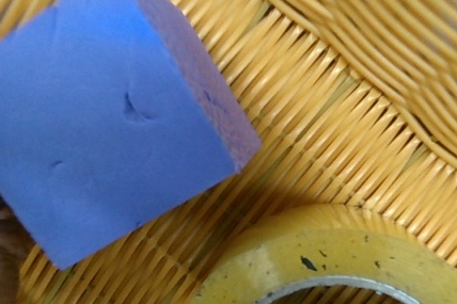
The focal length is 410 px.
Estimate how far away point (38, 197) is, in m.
0.109
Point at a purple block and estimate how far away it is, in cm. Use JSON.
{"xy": [99, 116], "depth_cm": 10.5}
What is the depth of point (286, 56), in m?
0.161
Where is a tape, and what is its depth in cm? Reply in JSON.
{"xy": [320, 244], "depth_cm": 12.4}
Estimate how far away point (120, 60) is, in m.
0.103
